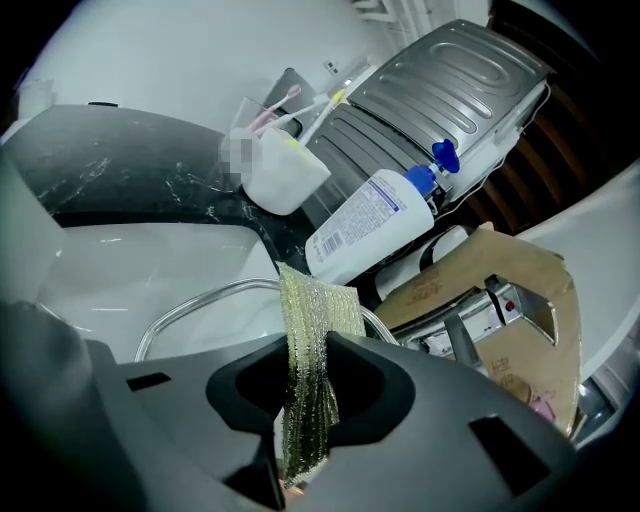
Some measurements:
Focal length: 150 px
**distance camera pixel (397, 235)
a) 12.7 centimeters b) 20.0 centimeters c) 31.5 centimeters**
a)

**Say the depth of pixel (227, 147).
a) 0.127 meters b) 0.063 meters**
a)

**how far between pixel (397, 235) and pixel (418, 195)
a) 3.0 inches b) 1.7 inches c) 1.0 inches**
b)

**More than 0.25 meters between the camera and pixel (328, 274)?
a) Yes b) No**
b)

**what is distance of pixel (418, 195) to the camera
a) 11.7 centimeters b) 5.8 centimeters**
a)

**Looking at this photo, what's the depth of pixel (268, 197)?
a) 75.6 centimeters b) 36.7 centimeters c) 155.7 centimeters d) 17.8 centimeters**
d)

